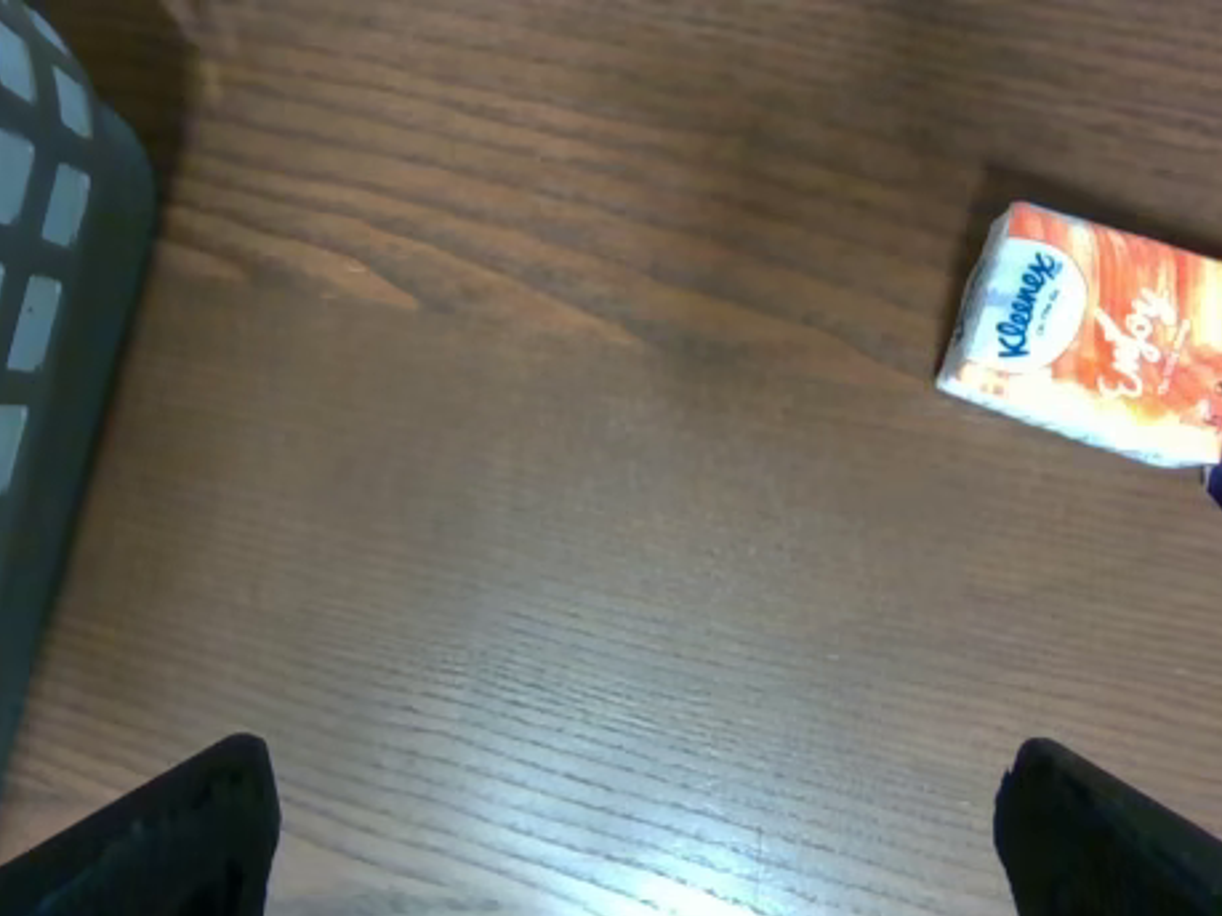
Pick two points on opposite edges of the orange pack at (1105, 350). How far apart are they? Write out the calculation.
Actual size ≈ 5.5 cm
Opposite edges: (1078, 437), (1141, 239)
Size in the image = √((1141 − 1078)² + (437 − 239)²) = 208 px
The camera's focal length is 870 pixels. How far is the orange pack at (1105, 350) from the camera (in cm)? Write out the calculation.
Depth = focal length × actual size ÷ size in the image = 870 × 5.5 ÷ 208 = 23.0 cm
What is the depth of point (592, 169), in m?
0.274
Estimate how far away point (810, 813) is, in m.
0.267
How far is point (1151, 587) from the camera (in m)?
0.256
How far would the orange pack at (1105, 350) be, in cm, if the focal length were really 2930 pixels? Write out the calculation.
Depth = focal length × actual size ÷ size in the image = 2930 × 5.5 ÷ 208 = 77.5 cm
